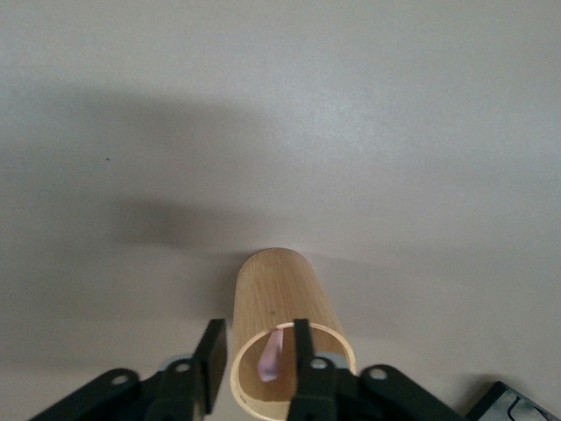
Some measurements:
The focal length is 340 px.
Operator: Which one is deeper in the image, point (367, 215) or the point @ (271, 354)?
Robot: Point (367, 215) is further away.
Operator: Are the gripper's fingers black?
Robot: Yes, they are black.
Operator: What's the z-distance of point (8, 259) from the camera? Roughly is fine.
Robot: Close to 30cm.
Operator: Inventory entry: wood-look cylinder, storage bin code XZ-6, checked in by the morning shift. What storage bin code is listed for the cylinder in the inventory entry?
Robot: The listed storage bin code is XZ-6.
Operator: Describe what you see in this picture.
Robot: A light brown, wood-look cylinder with an open end lies on a plain pale surface, with something pinkish visible inside it. Black gripper fingers reach in from the bottom edge, with one on the left and one in front of the opening. Soft shadows fall across the surface to the left.
Operator: How far does the camera sit from point (330, 28)? Roughly is fine.
Robot: Its depth is about 27cm.
Operator: Please report the distance between the lens and point (271, 135). Roughly is fine.
Robot: The camera is 29cm from point (271, 135).
